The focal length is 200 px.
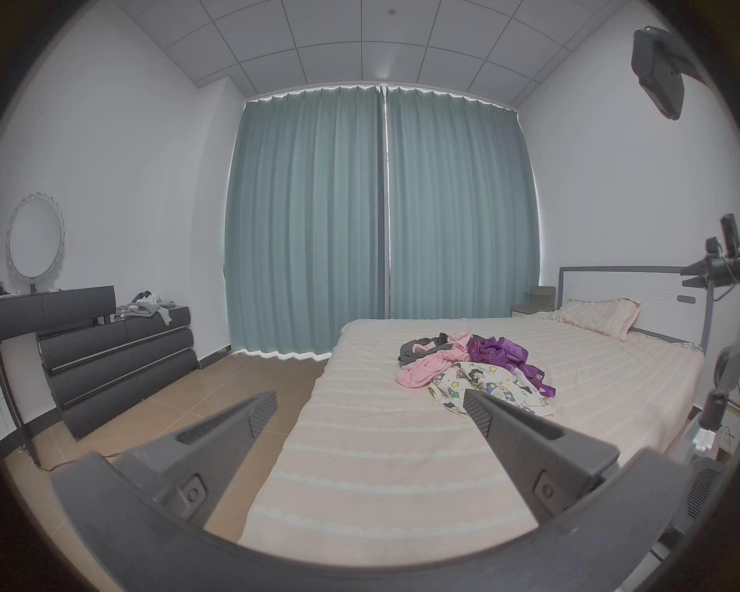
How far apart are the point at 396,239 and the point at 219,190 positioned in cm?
176.4

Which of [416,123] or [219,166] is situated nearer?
[219,166]

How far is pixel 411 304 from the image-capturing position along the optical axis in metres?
1.755

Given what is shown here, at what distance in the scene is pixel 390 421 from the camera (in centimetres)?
41.0

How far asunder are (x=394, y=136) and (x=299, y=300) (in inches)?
71.47

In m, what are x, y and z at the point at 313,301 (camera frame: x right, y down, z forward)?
(-0.502, 0.051, 1.767)

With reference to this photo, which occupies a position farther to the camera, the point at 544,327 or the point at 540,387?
the point at 544,327

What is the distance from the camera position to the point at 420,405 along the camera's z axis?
461 mm

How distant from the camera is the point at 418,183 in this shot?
1.648 m

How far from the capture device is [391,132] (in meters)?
1.588

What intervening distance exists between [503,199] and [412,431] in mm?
2227

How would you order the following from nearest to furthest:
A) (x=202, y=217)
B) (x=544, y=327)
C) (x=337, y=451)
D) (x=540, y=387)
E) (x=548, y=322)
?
(x=337, y=451)
(x=540, y=387)
(x=544, y=327)
(x=548, y=322)
(x=202, y=217)

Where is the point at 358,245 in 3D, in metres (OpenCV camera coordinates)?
(-0.090, -0.444, 1.704)

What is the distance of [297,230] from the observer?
1.689 metres

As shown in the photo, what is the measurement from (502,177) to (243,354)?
3.266 meters

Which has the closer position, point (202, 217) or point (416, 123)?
point (202, 217)

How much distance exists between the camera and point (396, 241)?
5.571 ft

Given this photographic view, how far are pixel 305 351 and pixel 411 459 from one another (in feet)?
5.539

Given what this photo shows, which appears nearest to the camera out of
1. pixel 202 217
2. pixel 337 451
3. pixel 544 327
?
pixel 337 451

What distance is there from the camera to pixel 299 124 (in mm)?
1567

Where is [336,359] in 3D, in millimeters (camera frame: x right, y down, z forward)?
(-132, 258, 788)

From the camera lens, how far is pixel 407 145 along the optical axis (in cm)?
160.7

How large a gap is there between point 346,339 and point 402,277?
0.891 m
